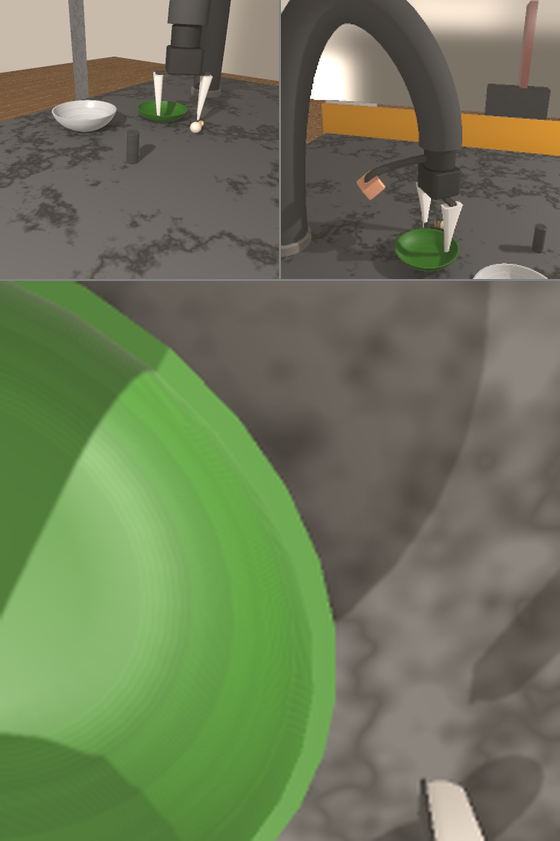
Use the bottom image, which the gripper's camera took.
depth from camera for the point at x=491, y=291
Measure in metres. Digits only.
0.133
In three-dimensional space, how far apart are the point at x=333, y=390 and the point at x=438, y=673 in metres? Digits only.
0.051
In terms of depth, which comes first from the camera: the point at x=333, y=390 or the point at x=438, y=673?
point at x=333, y=390
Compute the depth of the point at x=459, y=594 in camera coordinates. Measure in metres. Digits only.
0.156
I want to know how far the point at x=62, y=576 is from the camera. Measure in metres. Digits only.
0.150
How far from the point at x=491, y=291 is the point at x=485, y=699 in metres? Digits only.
0.066
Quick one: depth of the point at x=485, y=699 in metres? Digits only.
0.166
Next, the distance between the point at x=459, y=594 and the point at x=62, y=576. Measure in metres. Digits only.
0.059
